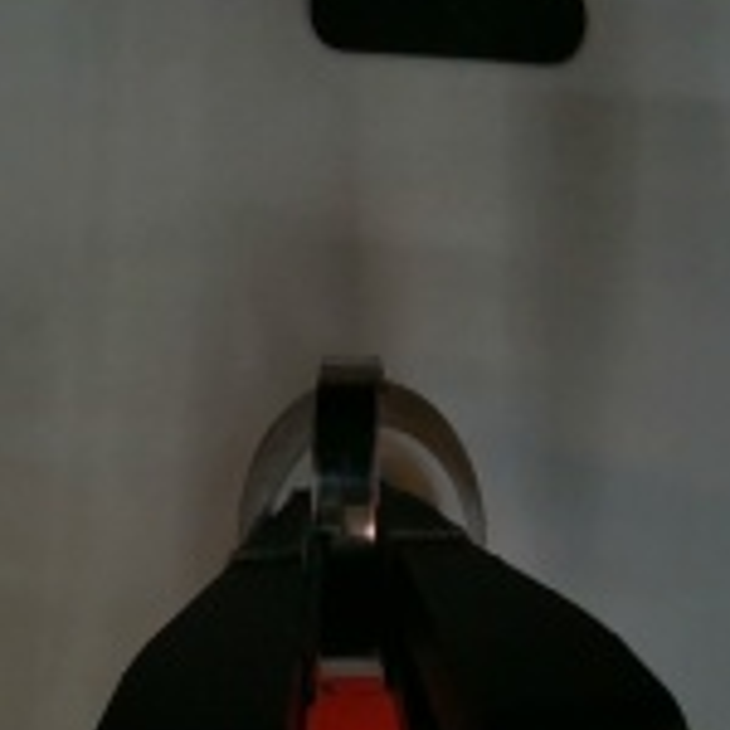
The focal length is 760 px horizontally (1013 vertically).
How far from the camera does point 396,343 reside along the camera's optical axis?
0.23 m

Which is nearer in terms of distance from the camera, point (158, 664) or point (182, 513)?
point (158, 664)

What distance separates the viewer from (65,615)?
0.21 meters

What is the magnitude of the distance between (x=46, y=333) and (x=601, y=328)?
0.546ft

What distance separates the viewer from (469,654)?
84 millimetres

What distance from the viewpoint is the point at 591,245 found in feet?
0.79

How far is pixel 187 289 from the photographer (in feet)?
0.74

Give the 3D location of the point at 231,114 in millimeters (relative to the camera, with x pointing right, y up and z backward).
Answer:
(-41, 57, -234)

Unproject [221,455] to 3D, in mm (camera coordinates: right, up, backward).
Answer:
(-42, -20, -222)

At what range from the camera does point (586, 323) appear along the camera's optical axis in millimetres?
237

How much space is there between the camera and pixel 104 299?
0.22 metres

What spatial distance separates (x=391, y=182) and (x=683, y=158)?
3.56 inches

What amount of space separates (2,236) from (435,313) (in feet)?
0.43

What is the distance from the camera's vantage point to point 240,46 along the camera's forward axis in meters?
0.24

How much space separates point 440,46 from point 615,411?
0.10 meters

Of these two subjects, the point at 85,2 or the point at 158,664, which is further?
the point at 85,2

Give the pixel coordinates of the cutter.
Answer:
(347, 445)
